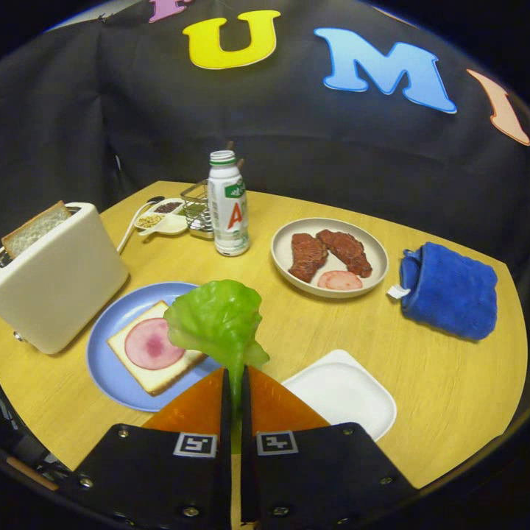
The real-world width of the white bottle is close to 5.9 cm.
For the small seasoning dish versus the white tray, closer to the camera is the white tray.
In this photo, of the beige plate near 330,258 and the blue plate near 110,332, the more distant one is the beige plate.
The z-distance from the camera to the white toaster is 23.5 cm.
